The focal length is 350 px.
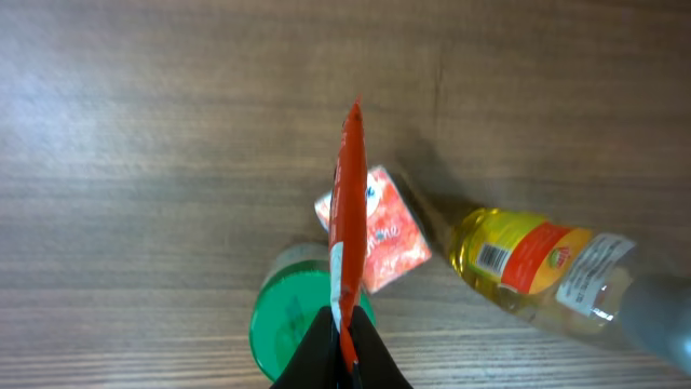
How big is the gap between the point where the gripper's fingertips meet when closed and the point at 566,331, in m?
0.121

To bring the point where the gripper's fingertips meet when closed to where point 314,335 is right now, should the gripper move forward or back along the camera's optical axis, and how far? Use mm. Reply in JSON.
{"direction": "back", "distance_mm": 21}

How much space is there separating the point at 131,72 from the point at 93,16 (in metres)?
0.045

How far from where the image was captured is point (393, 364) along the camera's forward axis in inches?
2.49

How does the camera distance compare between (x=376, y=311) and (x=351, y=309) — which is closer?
(x=351, y=309)

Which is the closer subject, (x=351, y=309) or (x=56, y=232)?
(x=351, y=309)

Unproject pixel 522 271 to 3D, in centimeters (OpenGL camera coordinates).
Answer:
(9.5, -4.1, -18.3)

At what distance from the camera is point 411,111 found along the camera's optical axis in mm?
263

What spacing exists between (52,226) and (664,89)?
47.9 centimetres

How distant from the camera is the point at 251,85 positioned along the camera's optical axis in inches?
9.89

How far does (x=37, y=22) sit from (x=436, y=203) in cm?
30.8

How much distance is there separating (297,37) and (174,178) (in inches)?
5.31

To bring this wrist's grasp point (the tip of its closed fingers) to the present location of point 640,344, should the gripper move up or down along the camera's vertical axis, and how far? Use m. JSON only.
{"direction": "down", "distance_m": 0.022}

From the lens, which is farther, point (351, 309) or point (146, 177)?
point (146, 177)

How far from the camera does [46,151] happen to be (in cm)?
24.0

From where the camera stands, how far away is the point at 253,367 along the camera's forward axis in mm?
260

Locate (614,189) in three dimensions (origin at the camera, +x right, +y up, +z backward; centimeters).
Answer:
(22.2, 0.3, -28.2)

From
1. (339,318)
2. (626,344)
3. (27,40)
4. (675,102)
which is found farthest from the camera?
(675,102)

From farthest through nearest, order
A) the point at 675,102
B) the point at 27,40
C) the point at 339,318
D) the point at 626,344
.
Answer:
the point at 675,102 → the point at 27,40 → the point at 626,344 → the point at 339,318

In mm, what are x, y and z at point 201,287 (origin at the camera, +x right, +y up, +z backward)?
(-102, -68, -254)

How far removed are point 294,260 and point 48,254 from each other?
0.598ft

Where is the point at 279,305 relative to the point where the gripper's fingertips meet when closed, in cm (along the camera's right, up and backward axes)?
(-3.2, -2.2, -8.2)

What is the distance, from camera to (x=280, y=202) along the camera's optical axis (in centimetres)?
25.7

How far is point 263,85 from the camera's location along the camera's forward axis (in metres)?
0.252

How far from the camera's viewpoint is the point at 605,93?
0.911ft

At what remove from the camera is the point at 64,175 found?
0.791 feet

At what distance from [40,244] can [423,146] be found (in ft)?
0.927
